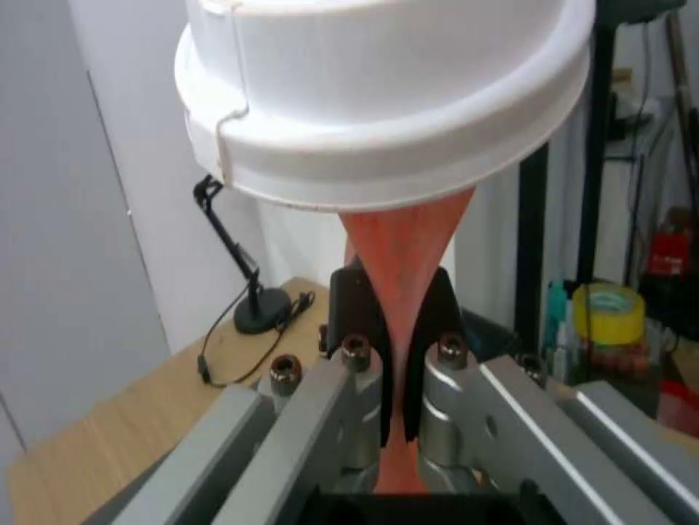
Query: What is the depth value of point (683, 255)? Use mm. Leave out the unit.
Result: 1803
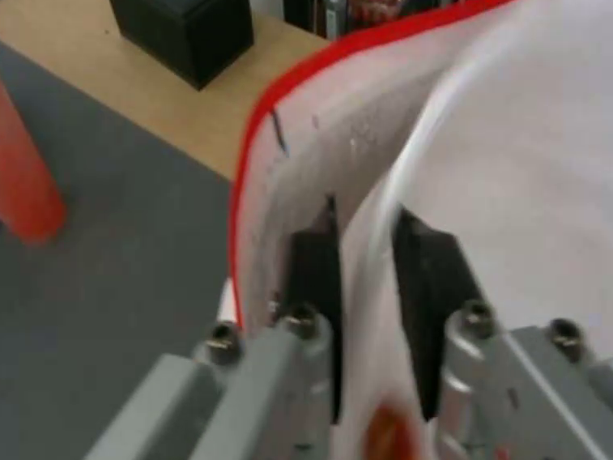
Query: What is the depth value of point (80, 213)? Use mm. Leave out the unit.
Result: 499
